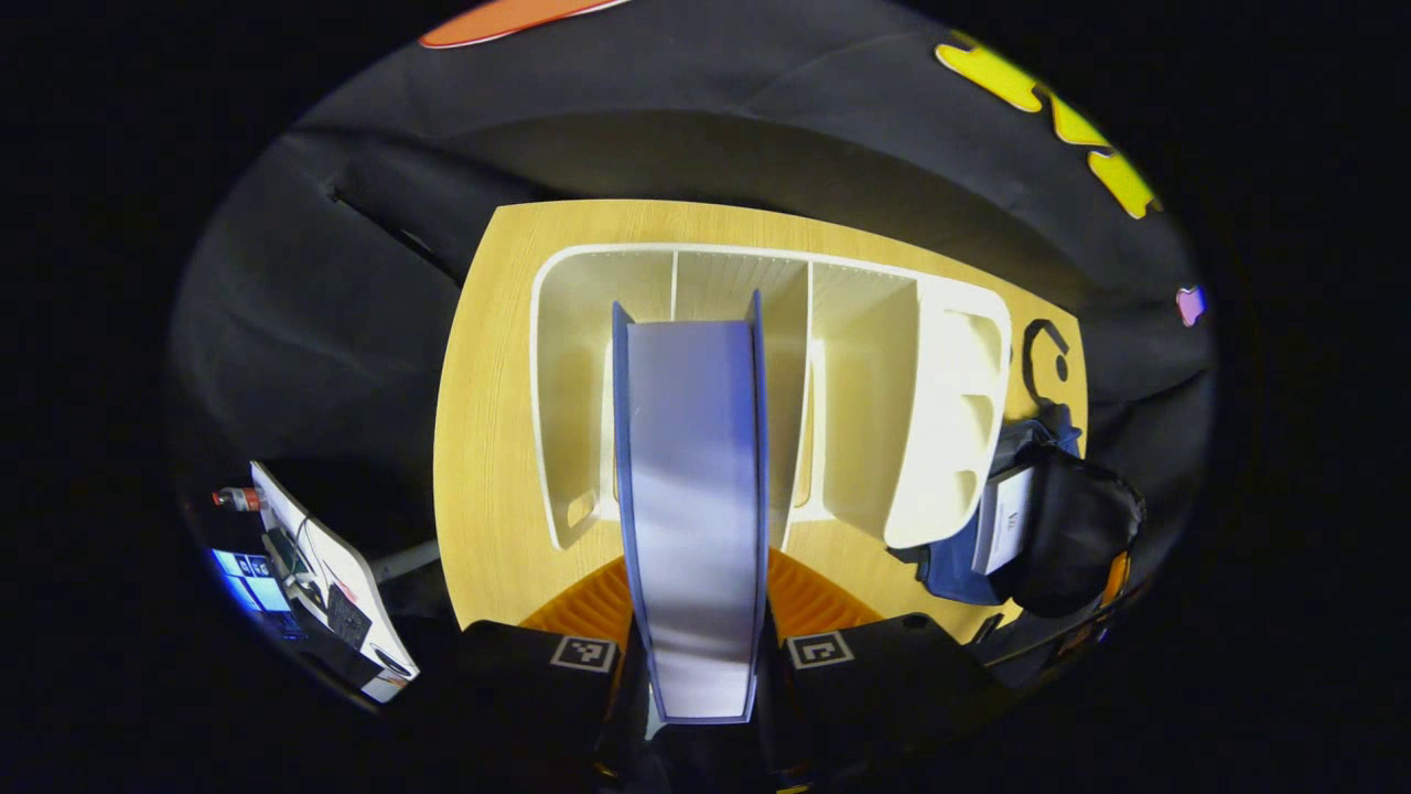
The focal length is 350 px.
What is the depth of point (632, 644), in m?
0.077
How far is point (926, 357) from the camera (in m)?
0.202
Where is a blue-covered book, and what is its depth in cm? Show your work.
Position in the image: (695, 496)
Opposite edges: (620, 511), (767, 507)
Span in the image = √((767 − 620)² + (511 − 507)²) = 147 px
True span ≈ 4.4 cm
Depth = focal length × true span ÷ span in the image = 350 × 4.4 ÷ 147 = 10.5 cm
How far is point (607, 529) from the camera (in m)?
0.331
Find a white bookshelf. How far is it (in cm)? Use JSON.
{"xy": [948, 419], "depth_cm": 21.1}
